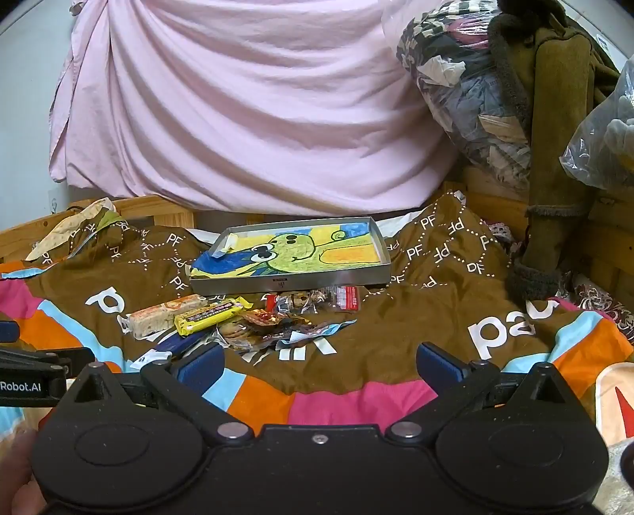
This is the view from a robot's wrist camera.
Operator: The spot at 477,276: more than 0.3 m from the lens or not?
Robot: yes
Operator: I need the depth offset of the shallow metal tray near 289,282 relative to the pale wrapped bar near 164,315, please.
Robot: about 0.111 m
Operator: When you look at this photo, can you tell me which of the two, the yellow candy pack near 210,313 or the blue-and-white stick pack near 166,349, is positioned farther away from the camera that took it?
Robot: the yellow candy pack
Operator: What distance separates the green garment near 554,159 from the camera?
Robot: about 0.290 m
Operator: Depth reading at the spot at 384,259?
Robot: about 0.542 m
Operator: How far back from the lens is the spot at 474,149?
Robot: about 0.526 m
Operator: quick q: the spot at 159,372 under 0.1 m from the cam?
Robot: yes
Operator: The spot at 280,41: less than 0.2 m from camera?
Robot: no
